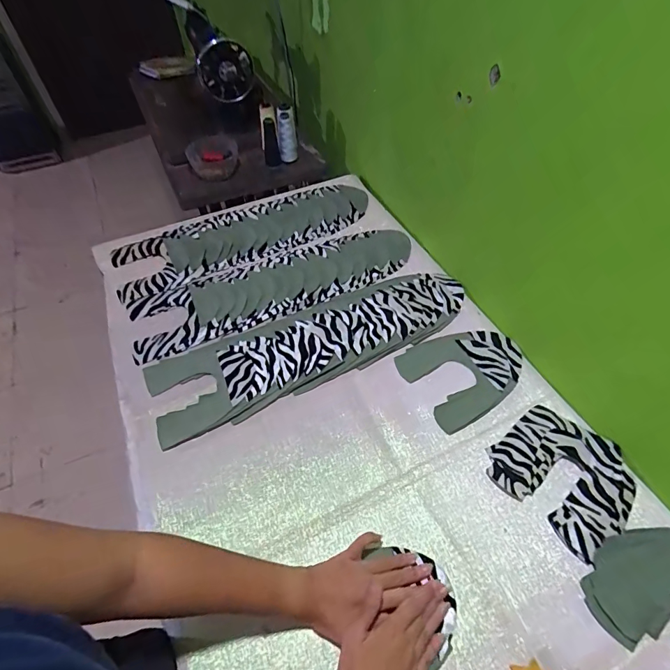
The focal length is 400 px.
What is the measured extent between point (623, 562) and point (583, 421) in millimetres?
181

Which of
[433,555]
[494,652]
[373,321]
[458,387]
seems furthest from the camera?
[373,321]

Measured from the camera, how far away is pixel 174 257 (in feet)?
2.62

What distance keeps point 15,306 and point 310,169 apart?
1.33 m

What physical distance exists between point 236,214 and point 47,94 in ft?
4.28

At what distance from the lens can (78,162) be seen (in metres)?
1.94

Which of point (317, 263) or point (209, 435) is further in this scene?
point (317, 263)

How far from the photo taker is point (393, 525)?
517mm

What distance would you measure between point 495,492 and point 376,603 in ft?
0.70

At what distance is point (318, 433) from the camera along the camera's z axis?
22.99 inches

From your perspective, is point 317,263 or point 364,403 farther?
point 317,263

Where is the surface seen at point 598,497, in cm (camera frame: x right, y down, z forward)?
(33.6, 20.8, 50.8)

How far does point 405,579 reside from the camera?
46.0cm

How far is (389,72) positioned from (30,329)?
159.7 cm

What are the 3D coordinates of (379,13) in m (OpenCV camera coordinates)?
(0.108, -0.784, 0.973)

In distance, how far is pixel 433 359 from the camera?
661mm

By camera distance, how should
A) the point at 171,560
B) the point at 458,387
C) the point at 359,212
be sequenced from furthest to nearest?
the point at 359,212 > the point at 458,387 > the point at 171,560

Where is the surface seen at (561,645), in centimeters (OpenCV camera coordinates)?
(24.4, 33.5, 42.9)

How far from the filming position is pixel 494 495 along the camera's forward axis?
1.730 feet

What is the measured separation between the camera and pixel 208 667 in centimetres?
42.5

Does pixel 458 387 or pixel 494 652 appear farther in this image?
pixel 458 387

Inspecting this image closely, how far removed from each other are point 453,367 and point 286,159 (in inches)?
28.69

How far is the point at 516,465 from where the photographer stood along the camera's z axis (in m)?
0.54
